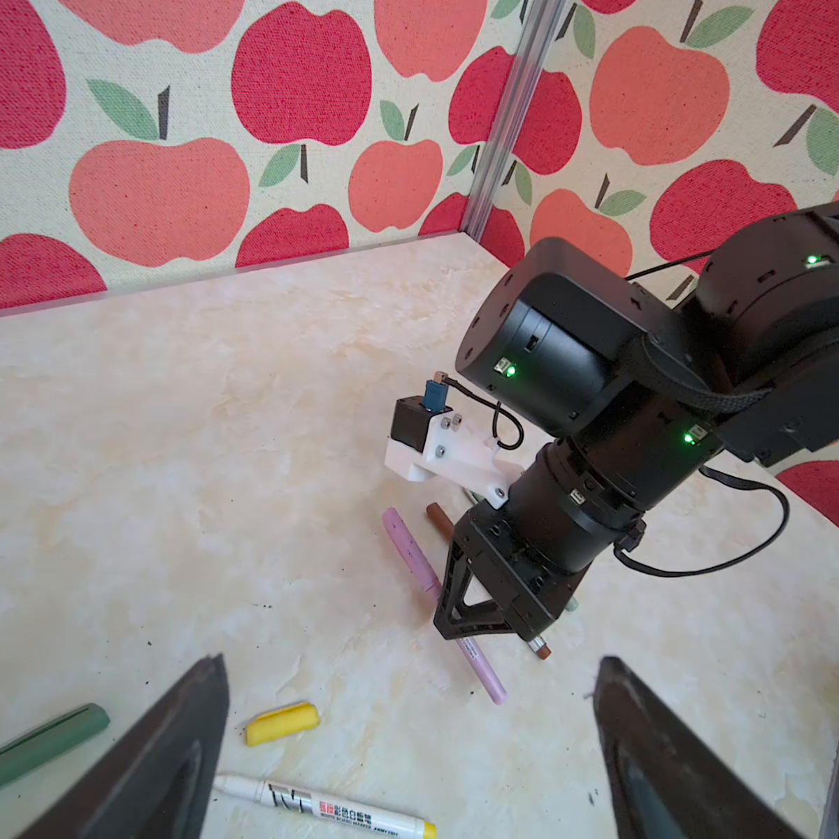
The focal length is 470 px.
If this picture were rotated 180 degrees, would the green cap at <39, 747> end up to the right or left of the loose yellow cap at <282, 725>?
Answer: Right.
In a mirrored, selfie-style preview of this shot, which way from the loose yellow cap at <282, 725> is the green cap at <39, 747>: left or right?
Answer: Right.
